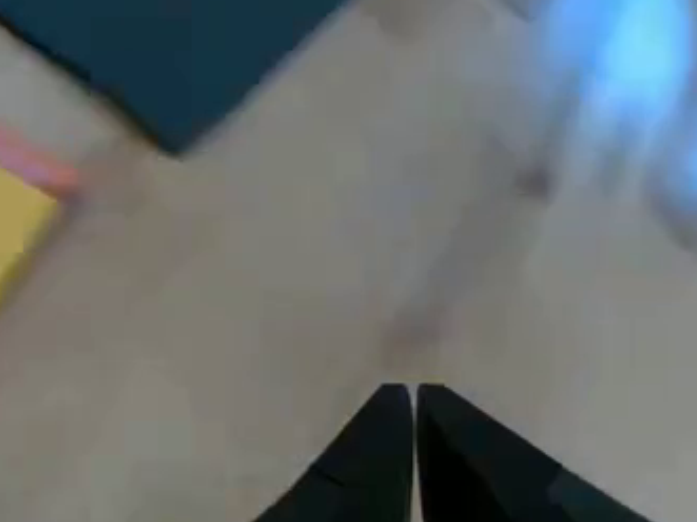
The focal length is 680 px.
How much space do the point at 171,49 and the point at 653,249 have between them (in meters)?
0.239

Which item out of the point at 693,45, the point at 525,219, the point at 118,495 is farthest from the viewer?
the point at 693,45

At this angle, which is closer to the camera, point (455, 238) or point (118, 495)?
point (118, 495)

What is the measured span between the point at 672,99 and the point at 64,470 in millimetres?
390

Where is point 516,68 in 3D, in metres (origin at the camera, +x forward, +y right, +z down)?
(0.347, 0.083, -0.095)

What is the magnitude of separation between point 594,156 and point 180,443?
255 millimetres

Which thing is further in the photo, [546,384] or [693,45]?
[693,45]

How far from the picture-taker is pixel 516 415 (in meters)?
0.245

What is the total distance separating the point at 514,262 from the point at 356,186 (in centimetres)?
7.5

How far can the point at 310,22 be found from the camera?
0.943ft

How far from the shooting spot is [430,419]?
0.089m

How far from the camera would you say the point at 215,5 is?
0.870ft

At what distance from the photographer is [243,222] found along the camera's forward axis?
0.741 feet

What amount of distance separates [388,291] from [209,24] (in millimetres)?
121

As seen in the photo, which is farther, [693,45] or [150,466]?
[693,45]

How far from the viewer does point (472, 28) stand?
0.344 metres

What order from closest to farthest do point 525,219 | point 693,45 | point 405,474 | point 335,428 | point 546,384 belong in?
point 405,474 < point 335,428 < point 546,384 < point 525,219 < point 693,45

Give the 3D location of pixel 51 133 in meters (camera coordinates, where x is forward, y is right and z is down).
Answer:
(0.207, -0.090, -0.039)

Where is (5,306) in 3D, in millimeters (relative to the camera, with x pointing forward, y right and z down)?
(177, -91, 12)

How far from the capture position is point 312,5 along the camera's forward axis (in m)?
0.293

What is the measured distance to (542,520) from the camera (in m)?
0.062

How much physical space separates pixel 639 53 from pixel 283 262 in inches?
11.90

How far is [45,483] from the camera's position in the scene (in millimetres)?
162
